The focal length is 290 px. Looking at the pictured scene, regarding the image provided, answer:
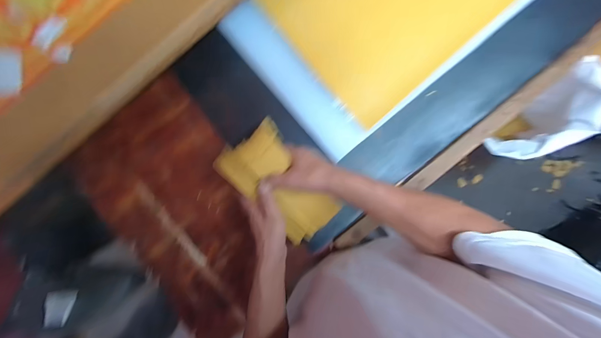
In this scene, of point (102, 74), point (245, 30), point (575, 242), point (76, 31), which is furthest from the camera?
point (575, 242)

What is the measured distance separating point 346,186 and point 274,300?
218 millimetres

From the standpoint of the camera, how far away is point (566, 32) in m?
0.576

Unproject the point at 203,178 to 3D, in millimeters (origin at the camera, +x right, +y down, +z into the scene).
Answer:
(-215, 21, 638)

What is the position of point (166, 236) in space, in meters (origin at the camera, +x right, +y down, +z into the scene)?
(-0.293, 0.147, 0.631)

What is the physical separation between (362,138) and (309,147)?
0.363ft

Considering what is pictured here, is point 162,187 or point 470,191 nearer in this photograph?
point 162,187

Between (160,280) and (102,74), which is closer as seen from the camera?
(102,74)

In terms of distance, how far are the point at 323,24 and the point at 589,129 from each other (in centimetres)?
90.3

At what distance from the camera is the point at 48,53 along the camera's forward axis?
1.317ft

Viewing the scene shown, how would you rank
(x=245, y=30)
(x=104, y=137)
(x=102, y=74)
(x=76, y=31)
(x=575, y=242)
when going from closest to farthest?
(x=76, y=31) → (x=102, y=74) → (x=245, y=30) → (x=104, y=137) → (x=575, y=242)

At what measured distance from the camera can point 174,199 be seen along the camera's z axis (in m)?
0.638

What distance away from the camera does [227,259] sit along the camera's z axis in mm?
624

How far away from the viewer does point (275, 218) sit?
19.05 inches

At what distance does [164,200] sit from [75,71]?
0.962ft

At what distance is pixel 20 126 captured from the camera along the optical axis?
47.5 centimetres

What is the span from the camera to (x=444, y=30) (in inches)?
24.97

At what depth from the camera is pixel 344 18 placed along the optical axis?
0.623m

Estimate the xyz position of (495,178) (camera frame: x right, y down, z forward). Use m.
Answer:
(0.953, 0.045, 1.413)

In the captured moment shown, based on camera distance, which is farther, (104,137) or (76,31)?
(104,137)

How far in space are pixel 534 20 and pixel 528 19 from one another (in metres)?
0.011

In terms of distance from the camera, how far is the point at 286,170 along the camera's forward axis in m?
0.504

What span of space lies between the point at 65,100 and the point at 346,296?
0.562 meters
